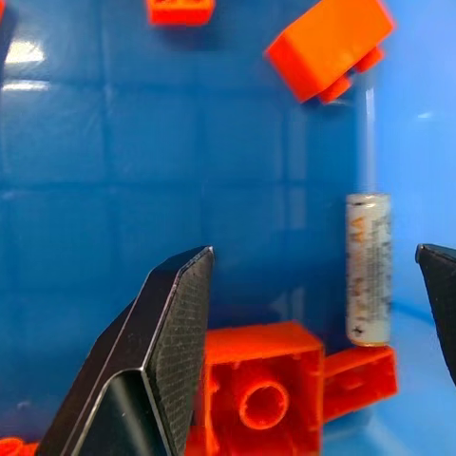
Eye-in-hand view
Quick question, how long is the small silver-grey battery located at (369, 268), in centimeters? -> Maybe 4.8 cm.
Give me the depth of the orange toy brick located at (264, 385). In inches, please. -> Around 4.1 in.
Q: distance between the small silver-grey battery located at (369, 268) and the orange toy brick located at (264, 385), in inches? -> Close to 1.9 in.
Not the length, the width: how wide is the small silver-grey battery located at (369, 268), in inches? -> I'd estimate 0.6 in.
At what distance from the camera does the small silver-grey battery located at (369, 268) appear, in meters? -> Close to 0.117 m.
